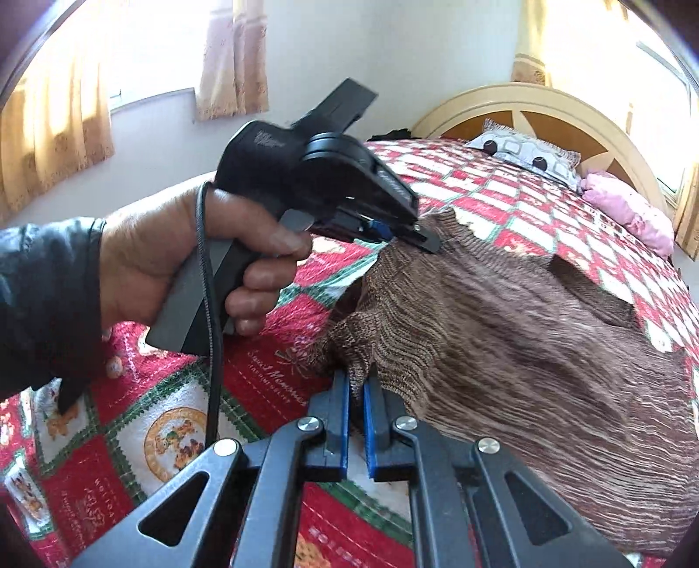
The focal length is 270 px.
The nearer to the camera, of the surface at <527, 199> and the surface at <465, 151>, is the surface at <527, 199>.
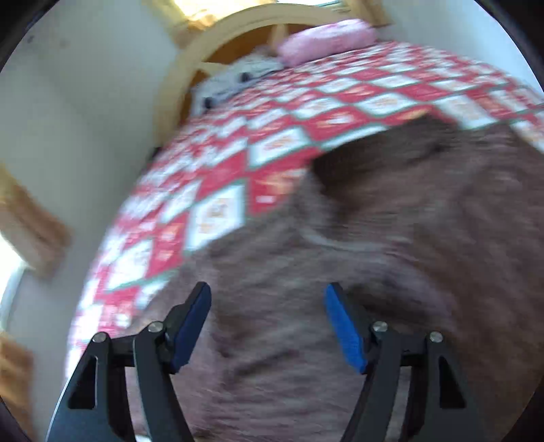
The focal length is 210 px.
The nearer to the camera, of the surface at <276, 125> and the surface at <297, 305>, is the surface at <297, 305>.
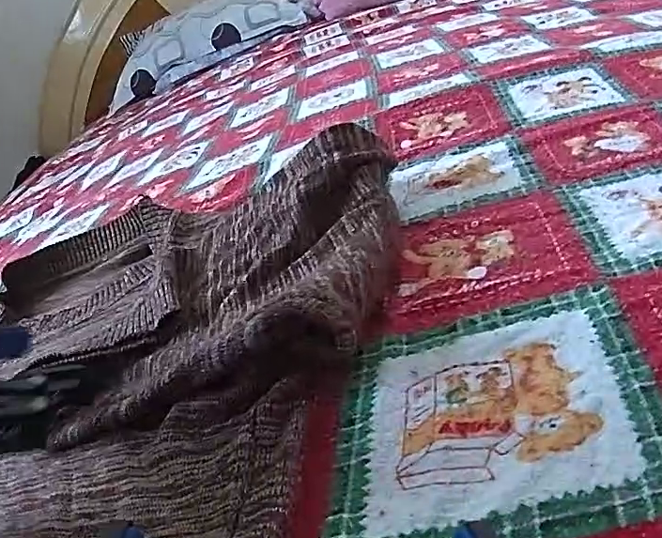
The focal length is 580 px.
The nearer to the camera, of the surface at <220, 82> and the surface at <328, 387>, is the surface at <328, 387>.
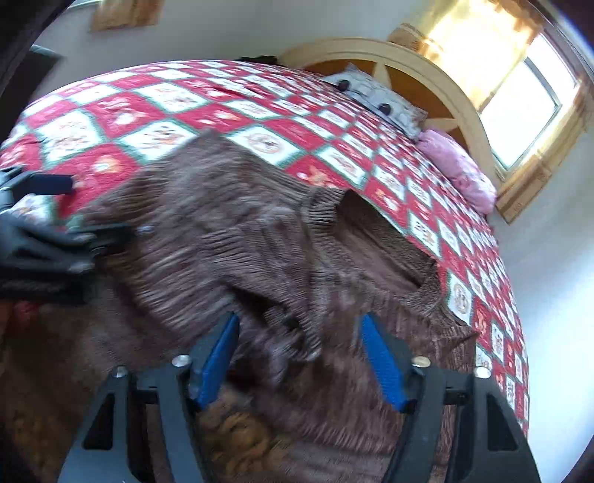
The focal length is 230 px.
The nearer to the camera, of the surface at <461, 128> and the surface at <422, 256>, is the surface at <422, 256>.
